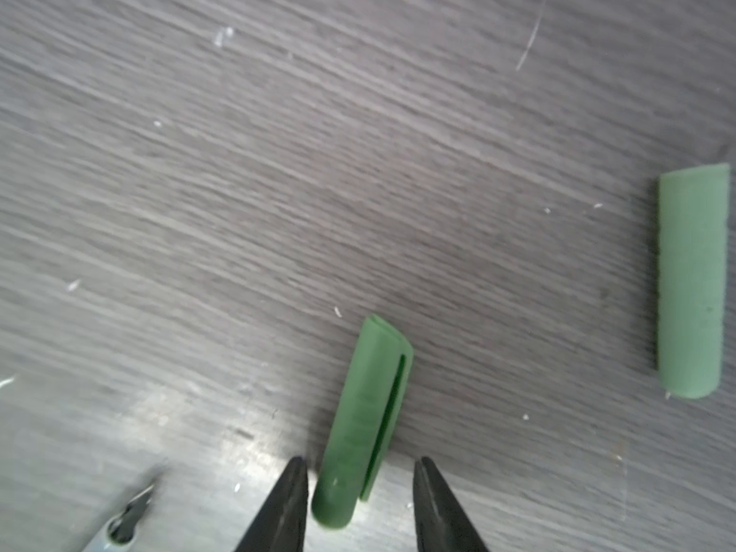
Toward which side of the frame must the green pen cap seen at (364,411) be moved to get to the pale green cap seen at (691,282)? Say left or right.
Right
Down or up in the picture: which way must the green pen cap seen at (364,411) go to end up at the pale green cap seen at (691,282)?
Up
